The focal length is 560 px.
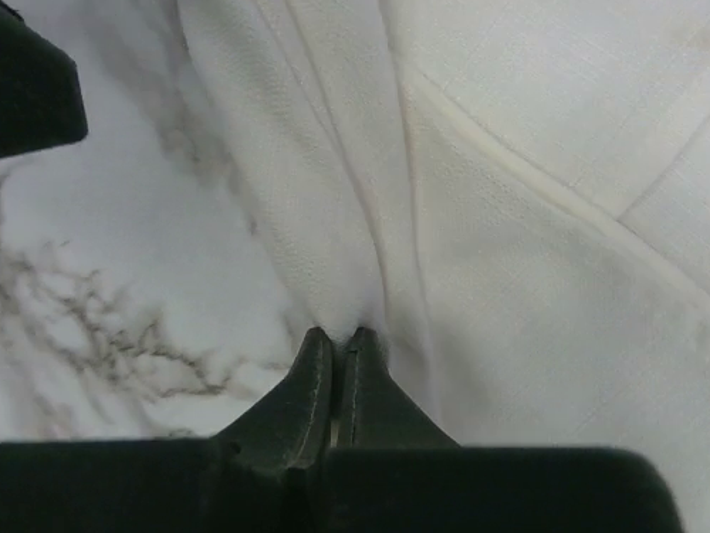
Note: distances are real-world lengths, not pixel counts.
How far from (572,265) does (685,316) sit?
0.095 feet

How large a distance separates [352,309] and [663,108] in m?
0.09

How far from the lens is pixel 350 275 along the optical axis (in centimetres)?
14.2

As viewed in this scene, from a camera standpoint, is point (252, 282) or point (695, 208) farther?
point (252, 282)

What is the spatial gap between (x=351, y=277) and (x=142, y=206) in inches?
2.48

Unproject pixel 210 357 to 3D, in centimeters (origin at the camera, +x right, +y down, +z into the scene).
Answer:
(-4.2, 2.6, 16.2)

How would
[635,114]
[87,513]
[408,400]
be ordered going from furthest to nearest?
1. [635,114]
2. [408,400]
3. [87,513]

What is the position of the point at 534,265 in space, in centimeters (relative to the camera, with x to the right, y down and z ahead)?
(4.4, 0.0, 13.7)

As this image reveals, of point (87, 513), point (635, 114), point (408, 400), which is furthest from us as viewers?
point (635, 114)

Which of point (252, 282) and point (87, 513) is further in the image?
point (252, 282)

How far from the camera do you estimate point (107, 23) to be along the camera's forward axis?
0.472 feet

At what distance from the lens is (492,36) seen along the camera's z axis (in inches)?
5.16

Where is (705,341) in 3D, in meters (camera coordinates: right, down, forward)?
(0.084, 0.018, 0.131)

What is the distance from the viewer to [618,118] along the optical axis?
4.99 inches

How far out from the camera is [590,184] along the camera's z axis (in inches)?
5.19

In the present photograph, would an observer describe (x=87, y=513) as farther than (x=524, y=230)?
No

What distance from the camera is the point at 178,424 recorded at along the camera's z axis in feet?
0.57

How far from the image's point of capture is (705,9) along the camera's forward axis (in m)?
0.12

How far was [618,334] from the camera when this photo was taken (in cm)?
13.6

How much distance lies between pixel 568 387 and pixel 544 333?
0.02 meters

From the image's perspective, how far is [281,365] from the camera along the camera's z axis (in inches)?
6.14
